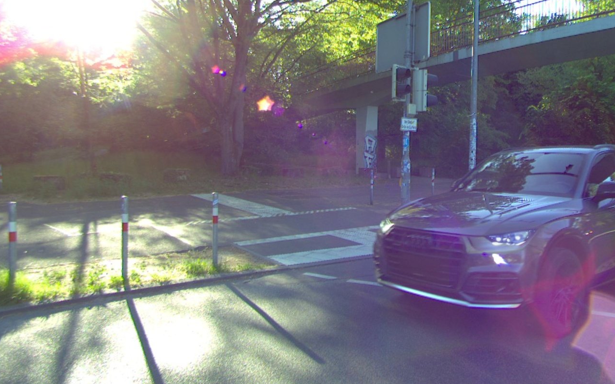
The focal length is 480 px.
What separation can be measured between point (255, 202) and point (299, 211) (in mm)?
1779

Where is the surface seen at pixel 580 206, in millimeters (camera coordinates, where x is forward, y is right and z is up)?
(4189, 2498, -137)

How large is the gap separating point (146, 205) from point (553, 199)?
10358 millimetres

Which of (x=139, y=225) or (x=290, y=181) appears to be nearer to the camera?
(x=139, y=225)

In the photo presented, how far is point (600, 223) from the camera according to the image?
4.21 meters

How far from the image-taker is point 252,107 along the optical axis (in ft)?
68.8

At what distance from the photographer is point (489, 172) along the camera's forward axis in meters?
5.80

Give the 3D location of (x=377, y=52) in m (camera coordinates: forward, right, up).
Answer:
(9.73, 1.47, 2.81)

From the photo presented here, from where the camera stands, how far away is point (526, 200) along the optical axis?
4357 mm

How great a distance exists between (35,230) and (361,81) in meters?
17.9

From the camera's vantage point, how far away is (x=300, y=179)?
64.1ft

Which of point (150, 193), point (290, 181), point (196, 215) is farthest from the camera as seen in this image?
point (290, 181)

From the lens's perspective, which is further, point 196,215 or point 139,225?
point 196,215

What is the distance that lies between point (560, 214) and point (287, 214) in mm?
7434

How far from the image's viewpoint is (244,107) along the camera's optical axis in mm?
22307

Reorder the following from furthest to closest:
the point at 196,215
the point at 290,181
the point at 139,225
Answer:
the point at 290,181 > the point at 196,215 > the point at 139,225

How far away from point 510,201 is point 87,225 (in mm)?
8000

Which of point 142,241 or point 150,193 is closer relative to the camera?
point 142,241

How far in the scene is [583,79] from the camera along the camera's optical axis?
71.2ft

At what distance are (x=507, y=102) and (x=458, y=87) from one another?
12201mm

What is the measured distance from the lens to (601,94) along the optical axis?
2116cm

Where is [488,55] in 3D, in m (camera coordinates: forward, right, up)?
(18.42, 7.33, 5.29)

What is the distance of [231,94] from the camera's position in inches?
699
